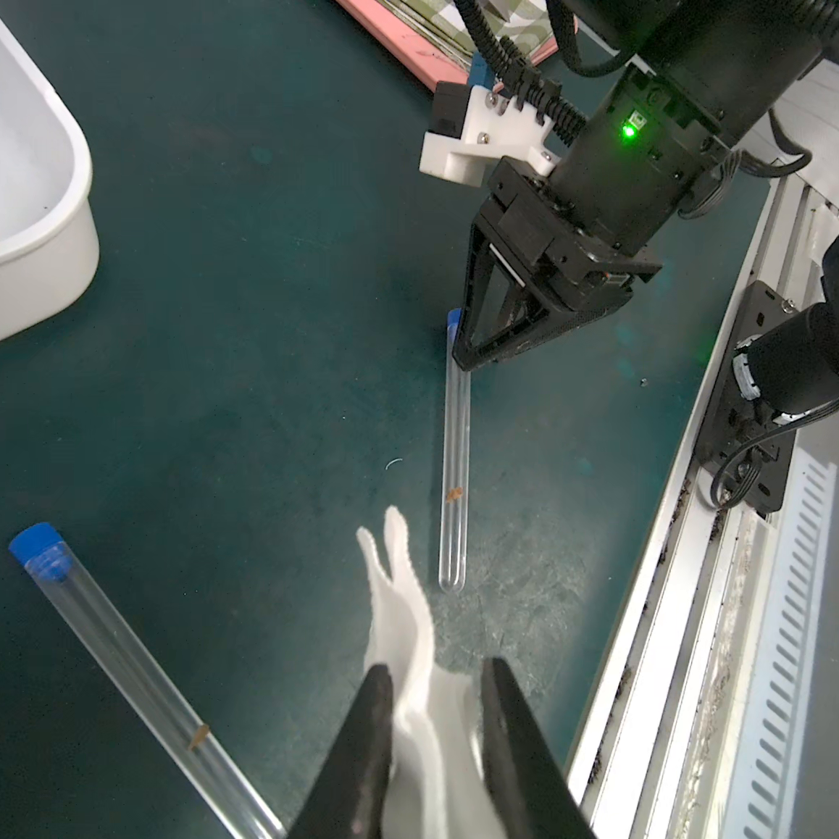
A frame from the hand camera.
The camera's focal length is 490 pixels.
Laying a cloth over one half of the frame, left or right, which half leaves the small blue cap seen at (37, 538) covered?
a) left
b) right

a)

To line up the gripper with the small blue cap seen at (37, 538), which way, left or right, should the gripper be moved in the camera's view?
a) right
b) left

b)

